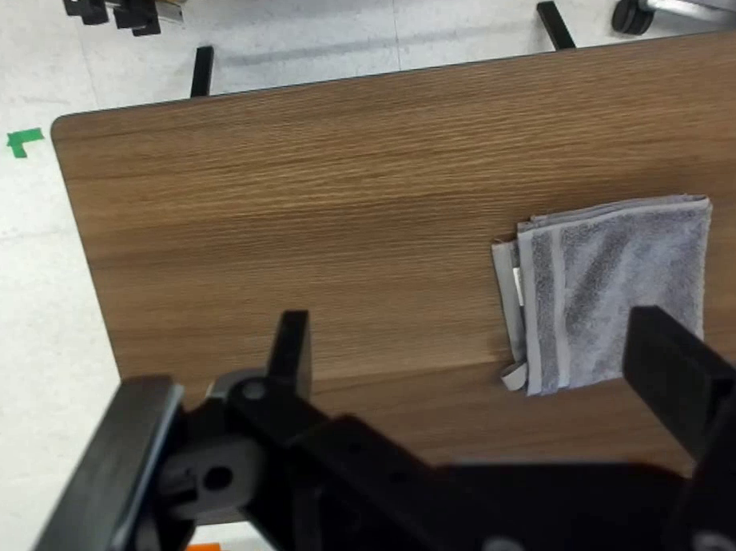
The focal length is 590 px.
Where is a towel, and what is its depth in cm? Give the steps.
Position in the image: (612, 256)
Endpoints: (523, 303), (702, 286)
Size in pixels = √((702 − 523)² + (303 − 286)²) = 180 px
Actual size ≈ 19.2 cm
Distance = focal length × actual size / size in pixels = 590 × 19.2 / 180 = 62.9 cm
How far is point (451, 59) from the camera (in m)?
1.146
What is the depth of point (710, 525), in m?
0.072
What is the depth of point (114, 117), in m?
0.512
